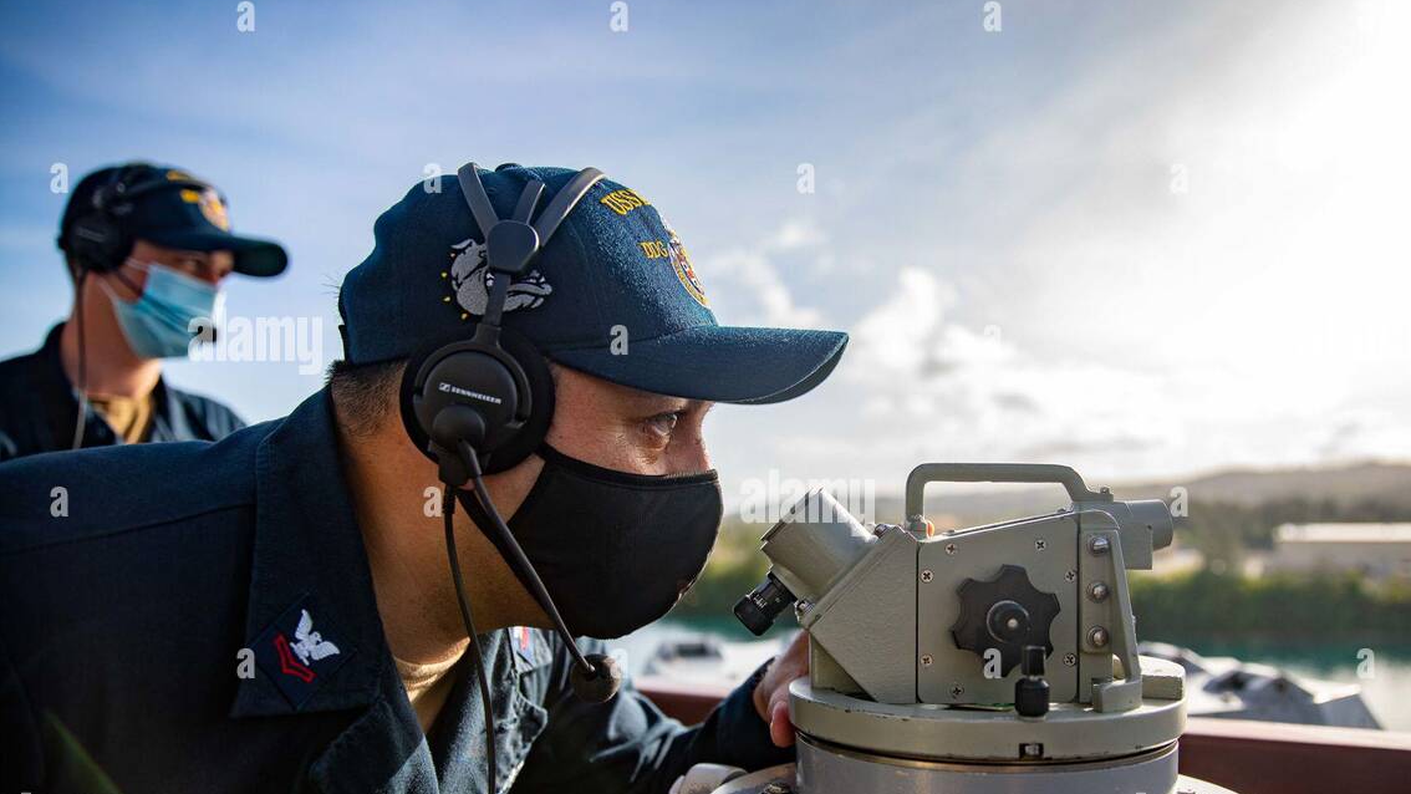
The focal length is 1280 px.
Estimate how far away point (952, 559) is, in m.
0.613
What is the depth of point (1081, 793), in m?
0.583
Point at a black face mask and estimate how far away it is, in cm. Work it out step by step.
Position in the image: (615, 540)
Endpoints: (512, 535), (716, 541)
Size in pixels = √((716 - 512)² + (541 - 535)²) = 204 px
True size ≈ 11.5 cm
Distance = focal length · true size / size in pixels = 1280 · 11.5 / 204 = 72.2 cm
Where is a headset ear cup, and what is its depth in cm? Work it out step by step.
Position in the image: (538, 402)
Endpoints: (518, 466), (531, 341)
Size in pixels = √((531 - 518)² + (466 - 341)²) = 126 px
True size ≈ 6.7 cm
Distance = focal length · true size / size in pixels = 1280 · 6.7 / 126 = 68.1 cm
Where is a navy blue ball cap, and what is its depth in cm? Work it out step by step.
Position in the image: (570, 296)
Endpoints: (371, 253), (838, 355)
Size in pixels = √((838 - 371)² + (355 - 253)²) = 478 px
True size ≈ 26.6 cm
Distance = focal length · true size / size in pixels = 1280 · 26.6 / 478 = 71.2 cm
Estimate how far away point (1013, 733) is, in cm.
57.2
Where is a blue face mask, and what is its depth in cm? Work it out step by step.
Position in the image: (164, 311)
Endpoints: (122, 334), (213, 288)
Size in pixels = √((213 - 122)² + (334 - 288)²) = 102 px
True size ≈ 11.7 cm
Distance = focal length · true size / size in pixels = 1280 · 11.7 / 102 = 146.8 cm
